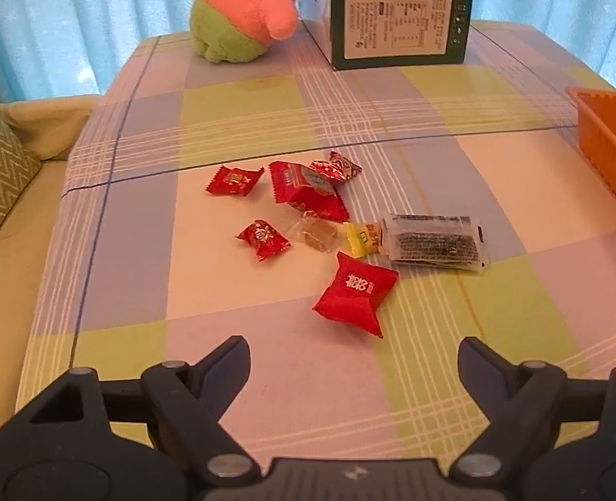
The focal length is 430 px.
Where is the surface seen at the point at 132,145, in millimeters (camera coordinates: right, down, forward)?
(-202, -116, 449)

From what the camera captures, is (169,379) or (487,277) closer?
(169,379)

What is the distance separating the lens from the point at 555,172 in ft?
1.307

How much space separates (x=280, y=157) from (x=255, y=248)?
128mm

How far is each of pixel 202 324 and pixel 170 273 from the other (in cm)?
5.8

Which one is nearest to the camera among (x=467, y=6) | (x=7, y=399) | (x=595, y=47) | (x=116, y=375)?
(x=116, y=375)

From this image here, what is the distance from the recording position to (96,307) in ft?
1.020

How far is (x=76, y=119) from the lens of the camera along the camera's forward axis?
949 millimetres

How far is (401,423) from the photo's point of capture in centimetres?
24.5

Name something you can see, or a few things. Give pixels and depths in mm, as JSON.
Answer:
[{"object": "red pouch", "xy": [355, 293], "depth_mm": 282}, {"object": "dark seaweed pack", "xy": [434, 239], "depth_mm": 310}]

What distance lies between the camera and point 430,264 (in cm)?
31.5

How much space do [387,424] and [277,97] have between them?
400mm

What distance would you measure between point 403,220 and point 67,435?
0.285m

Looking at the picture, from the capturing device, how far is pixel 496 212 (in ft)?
1.191

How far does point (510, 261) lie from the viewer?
0.324m

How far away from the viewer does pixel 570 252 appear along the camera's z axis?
0.326 metres

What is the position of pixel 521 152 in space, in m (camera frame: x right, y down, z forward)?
(0.234, -0.108, 0.421)

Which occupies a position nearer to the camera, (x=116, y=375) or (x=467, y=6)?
(x=116, y=375)
